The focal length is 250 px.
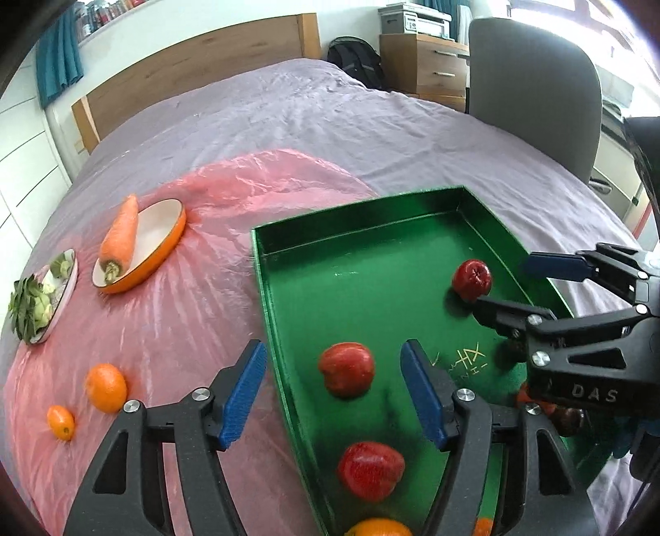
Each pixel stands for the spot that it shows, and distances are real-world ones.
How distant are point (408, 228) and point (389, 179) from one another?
10.0 centimetres

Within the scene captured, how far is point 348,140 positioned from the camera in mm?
398

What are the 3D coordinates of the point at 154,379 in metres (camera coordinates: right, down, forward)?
(-0.139, 0.079, 0.152)

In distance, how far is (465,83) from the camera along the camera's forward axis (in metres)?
1.135

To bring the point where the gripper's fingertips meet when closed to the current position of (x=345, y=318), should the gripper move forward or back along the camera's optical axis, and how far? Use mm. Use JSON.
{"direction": "forward", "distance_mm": 51}

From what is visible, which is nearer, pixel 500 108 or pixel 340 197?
pixel 340 197

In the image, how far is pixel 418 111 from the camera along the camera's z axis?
1.646 ft

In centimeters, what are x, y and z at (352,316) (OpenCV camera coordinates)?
(1.5, 2.8, 18.2)

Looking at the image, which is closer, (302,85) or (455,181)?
(455,181)

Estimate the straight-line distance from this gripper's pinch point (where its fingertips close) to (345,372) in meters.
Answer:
0.020

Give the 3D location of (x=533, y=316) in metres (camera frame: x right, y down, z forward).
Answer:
(0.097, 0.018, 0.092)

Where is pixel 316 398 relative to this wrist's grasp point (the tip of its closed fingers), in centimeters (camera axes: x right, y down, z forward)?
(-0.9, 4.0, 1.6)

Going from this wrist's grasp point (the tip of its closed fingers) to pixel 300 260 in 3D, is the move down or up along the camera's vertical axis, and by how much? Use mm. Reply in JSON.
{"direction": "up", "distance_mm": 51}

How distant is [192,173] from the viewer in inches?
12.45

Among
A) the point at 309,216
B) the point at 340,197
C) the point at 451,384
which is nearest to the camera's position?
the point at 451,384

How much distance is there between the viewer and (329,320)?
18.1 cm

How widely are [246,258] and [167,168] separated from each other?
41.5 centimetres

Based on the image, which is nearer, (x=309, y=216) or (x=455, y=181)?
(x=309, y=216)

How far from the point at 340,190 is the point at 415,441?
0.256 m

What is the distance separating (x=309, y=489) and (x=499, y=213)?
0.315 meters

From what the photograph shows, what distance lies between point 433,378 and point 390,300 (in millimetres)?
108

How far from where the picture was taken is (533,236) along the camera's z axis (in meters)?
0.214

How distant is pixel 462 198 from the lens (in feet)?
0.773

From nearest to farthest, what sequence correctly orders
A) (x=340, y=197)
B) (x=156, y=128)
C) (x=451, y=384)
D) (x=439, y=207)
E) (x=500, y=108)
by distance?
(x=451, y=384) → (x=439, y=207) → (x=340, y=197) → (x=500, y=108) → (x=156, y=128)

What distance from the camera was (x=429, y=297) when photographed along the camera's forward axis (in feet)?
0.613

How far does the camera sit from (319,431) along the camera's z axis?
0.132 metres

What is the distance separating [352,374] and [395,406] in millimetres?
37
